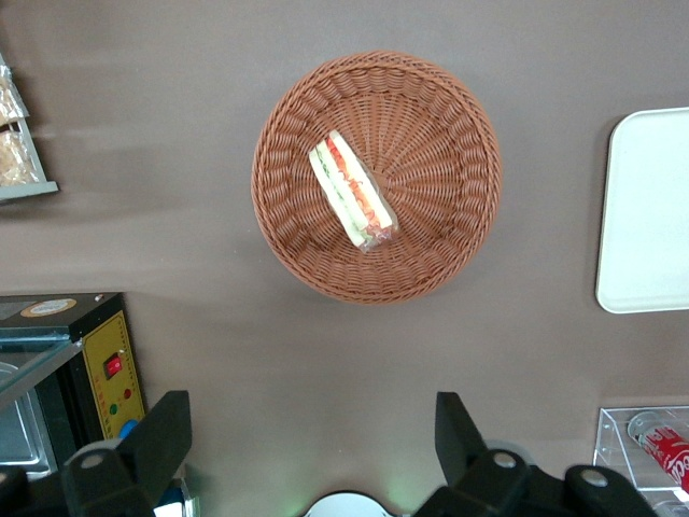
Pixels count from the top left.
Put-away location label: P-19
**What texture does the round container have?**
It has a woven, wicker-like texture.

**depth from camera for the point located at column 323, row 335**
About 60.4 cm.

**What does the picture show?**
A wrapped sandwich sits in a round brown basket on a plain greyish surface, with other items around the edges.

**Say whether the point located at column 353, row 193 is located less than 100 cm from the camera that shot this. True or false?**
True.

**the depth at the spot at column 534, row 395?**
About 62.2 cm.

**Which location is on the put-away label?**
Location P-19

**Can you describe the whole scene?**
A round woven basket holding a wrapped sandwich sits on a plain grey-brown surface. A white tray is at the right, with a red Coca-Cola container in a clear holder below it. A black and yellow appliance is at the lower left, wrapped items are on a rack at the upper left, and dark gripper parts show along the bottom.

